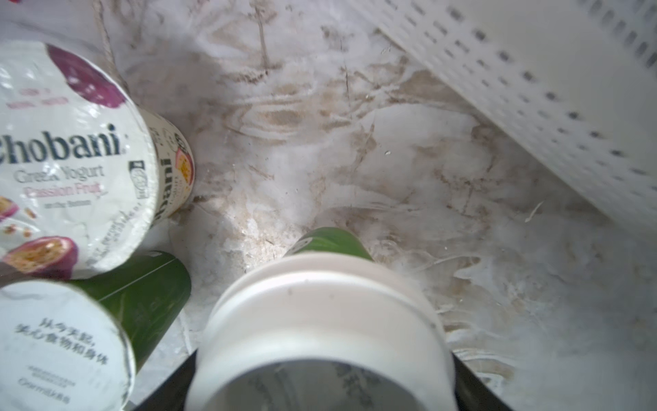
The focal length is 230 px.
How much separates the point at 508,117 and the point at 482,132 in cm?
3.3

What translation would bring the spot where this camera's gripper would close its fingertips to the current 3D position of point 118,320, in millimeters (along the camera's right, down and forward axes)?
(-92, -3, 7)

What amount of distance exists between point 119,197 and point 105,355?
67 mm

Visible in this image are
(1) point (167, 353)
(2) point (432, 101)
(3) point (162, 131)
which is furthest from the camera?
(1) point (167, 353)

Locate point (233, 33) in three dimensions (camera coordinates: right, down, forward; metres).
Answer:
(-0.056, -0.099, 0.143)

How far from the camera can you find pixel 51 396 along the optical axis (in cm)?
10.6

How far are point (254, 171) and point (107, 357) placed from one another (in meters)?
0.112

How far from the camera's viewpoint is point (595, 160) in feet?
0.322

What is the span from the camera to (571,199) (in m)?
0.160

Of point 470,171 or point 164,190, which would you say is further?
point 470,171

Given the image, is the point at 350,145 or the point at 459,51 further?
the point at 350,145

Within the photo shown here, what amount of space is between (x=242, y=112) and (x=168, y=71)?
0.167 ft

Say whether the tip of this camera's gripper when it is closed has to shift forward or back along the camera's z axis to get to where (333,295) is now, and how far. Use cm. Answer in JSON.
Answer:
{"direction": "back", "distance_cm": 4.3}

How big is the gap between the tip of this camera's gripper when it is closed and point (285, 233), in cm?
7.9

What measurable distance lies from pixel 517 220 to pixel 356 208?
114 mm

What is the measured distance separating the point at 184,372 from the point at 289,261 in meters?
0.046

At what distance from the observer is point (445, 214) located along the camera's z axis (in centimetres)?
16.1

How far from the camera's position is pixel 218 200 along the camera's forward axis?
0.519 ft

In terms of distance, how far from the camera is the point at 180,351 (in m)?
0.175

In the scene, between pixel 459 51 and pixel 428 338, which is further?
pixel 459 51

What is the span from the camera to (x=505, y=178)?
157mm

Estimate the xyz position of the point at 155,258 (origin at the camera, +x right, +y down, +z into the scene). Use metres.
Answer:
(-0.109, 0.033, 0.150)

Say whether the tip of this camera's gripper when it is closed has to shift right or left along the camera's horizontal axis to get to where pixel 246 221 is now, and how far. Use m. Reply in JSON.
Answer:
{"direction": "left", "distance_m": 0.054}

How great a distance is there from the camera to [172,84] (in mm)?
147

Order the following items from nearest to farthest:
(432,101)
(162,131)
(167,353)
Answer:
1. (162,131)
2. (432,101)
3. (167,353)

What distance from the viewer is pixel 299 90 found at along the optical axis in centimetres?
14.8

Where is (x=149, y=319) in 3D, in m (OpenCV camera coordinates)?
(-0.090, 0.055, 0.119)
